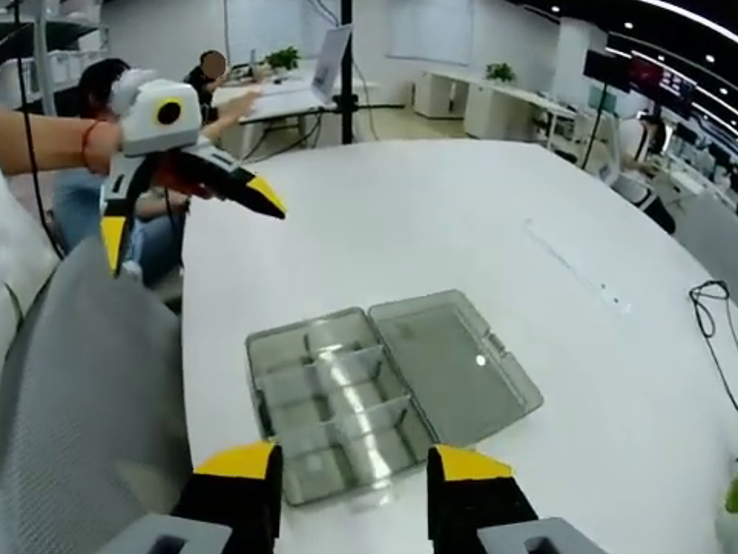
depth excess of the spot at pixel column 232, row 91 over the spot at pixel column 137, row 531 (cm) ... 217
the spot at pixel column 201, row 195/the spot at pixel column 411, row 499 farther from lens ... spot at pixel column 201, row 195
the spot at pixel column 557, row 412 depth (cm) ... 27
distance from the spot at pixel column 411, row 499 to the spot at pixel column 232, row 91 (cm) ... 288
